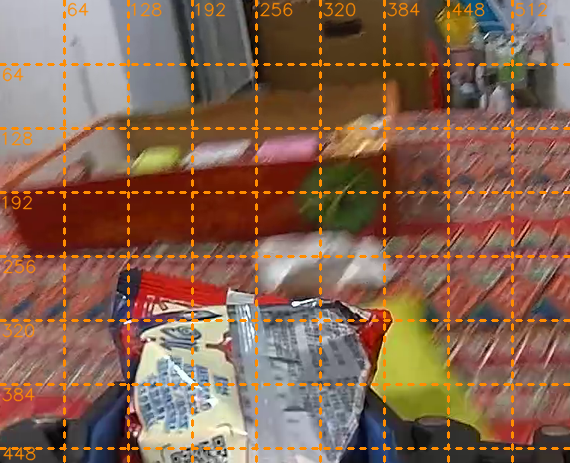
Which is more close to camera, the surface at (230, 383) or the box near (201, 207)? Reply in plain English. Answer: The surface at (230, 383) is nearer the lens.
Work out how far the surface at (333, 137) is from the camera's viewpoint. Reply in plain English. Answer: Close to 59.0 cm.
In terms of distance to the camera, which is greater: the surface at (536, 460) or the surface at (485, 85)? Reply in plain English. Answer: The surface at (485, 85) lies farther out.
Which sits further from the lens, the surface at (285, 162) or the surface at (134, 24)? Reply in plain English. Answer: The surface at (134, 24) is further away.
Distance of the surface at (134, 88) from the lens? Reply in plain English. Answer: Somewhere near 296.0 cm.
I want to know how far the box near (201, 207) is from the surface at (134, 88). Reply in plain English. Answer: That's roughly 276.2 cm.
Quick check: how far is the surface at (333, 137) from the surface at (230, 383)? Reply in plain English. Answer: ~49.3 cm
